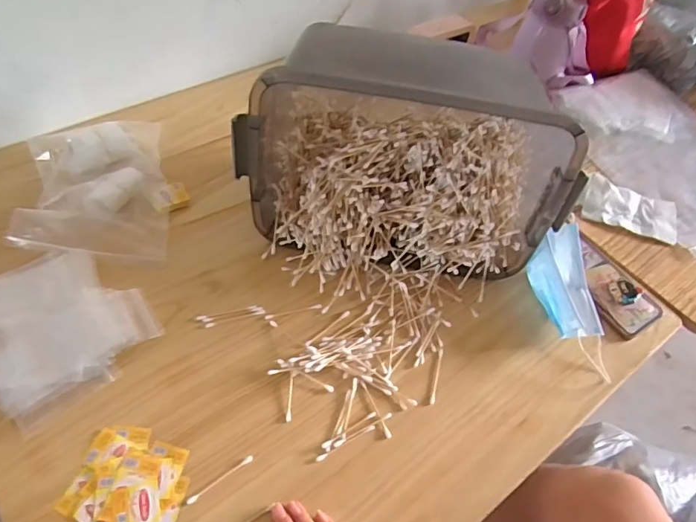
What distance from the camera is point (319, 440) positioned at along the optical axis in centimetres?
53.9

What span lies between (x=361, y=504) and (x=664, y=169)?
78.5 cm

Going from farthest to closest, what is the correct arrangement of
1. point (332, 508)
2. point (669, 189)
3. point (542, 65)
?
1. point (542, 65)
2. point (669, 189)
3. point (332, 508)

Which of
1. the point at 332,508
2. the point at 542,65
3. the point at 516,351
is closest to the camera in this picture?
the point at 332,508

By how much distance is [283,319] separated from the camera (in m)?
0.627

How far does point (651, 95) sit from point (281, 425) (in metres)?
0.934

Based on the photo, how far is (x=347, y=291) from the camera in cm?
65.5

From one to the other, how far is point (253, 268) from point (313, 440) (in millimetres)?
230

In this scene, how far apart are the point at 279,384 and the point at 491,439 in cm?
24.1

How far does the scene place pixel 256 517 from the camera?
489 millimetres

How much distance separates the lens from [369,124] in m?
0.694

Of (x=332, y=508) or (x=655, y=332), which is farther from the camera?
(x=655, y=332)

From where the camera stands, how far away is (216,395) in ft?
1.847

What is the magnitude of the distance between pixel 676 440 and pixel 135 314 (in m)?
1.214

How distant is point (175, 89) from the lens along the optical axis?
0.855 m

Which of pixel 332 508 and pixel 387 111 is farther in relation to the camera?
pixel 387 111

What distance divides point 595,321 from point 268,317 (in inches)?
16.27

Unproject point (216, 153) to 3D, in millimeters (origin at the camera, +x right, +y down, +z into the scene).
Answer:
(-200, -164, 772)

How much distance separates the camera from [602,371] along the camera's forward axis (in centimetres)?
62.1

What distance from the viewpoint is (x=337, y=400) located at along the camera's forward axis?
0.570 meters

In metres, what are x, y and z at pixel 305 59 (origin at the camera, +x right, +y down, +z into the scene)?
(-0.047, -0.220, 0.555)

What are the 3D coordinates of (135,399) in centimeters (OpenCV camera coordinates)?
(-23.2, 15.1, 55.5)

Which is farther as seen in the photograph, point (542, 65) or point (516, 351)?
point (542, 65)
